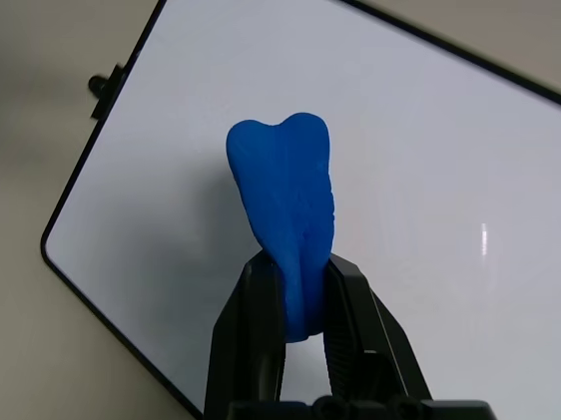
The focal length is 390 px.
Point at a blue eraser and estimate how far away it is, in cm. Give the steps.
Position in the image: (280, 162)
Edge pixels: (275, 126), (304, 339)
Size in pixels = √((304 - 275)² + (339 - 126)²) = 215 px
True size ≈ 6.4 cm
Depth = focal length · true size / size in pixels = 390 · 6.4 / 215 = 11.6 cm
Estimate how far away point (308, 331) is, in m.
0.118
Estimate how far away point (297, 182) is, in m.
0.116
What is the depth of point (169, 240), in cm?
21.7
